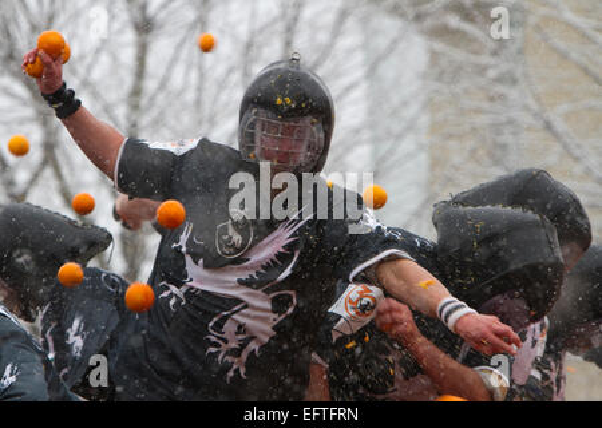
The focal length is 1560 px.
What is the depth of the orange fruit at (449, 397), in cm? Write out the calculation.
Endpoints: (435, 399), (466, 399)
True size ~ 12.3 cm
Apparent size = 466 - 435 = 31 px
Distance = focal length * true size / apparent size = 1560 * 12.3 / 31 = 619.0 cm
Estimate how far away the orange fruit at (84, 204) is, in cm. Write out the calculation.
Endpoints: (71, 204), (95, 204)
True size ~ 10.9 cm
Apparent size = 95 - 71 = 24 px
Distance = focal length * true size / apparent size = 1560 * 10.9 / 24 = 708.5 cm
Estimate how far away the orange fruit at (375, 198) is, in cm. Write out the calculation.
Endpoints: (375, 184), (375, 210)
True size ~ 11.7 cm
Apparent size = 210 - 184 = 26 px
Distance = focal length * true size / apparent size = 1560 * 11.7 / 26 = 702.0 cm
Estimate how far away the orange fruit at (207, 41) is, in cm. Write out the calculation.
Endpoints: (206, 32), (206, 52)
True size ~ 10.3 cm
Apparent size = 52 - 32 = 20 px
Distance = focal length * true size / apparent size = 1560 * 10.3 / 20 = 803.4 cm
